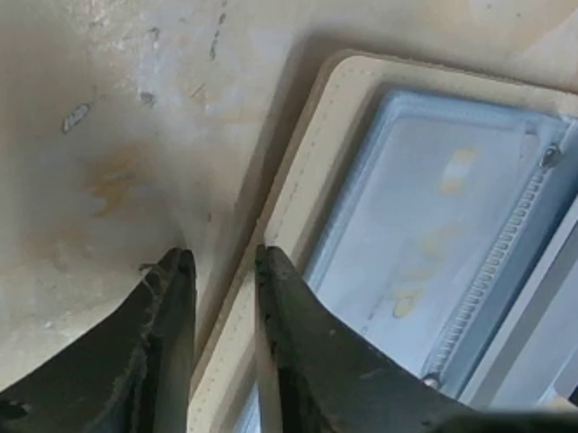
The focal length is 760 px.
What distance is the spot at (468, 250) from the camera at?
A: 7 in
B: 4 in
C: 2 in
A
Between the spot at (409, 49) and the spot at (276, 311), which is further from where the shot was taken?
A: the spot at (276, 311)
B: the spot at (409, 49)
B
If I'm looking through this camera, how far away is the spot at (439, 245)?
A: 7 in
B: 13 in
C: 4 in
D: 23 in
A
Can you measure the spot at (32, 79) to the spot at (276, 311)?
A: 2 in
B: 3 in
A
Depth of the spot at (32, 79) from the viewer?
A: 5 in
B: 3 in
A
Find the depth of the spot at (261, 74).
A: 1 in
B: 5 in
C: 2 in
B
